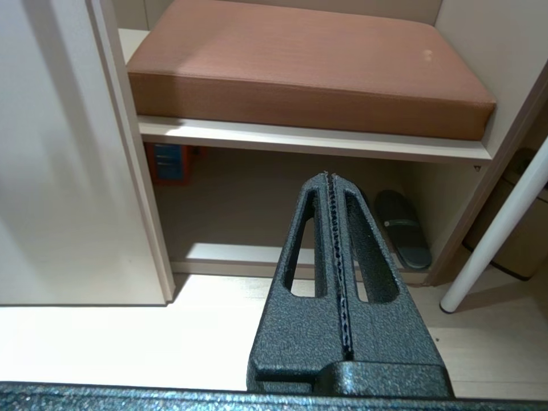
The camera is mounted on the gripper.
Calculate the distance from the spot at pixel (303,42) to the bin at (539,228). Roughly is fine.
0.74 m
Is it more than 1 m from the camera to the spot at pixel (162,248)?
no
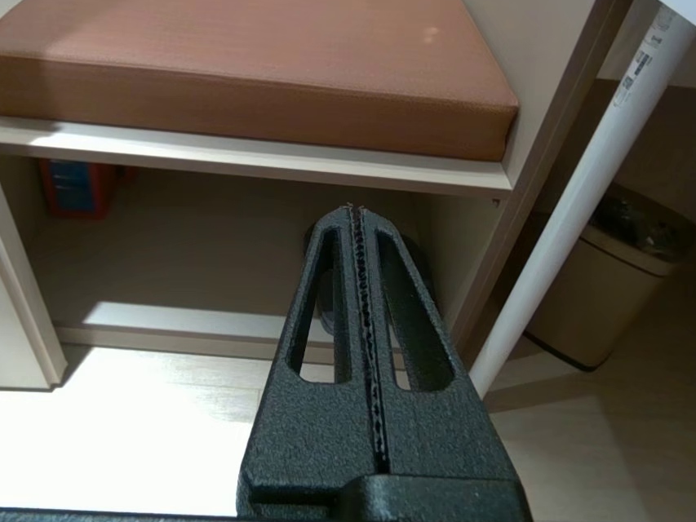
Calculate the distance from the spot at pixel (537,260) to the bin at (609,284). Roughly is fine.
0.32 m
Is it more than 0.4 m from the camera to the bin at (609,284)?
yes
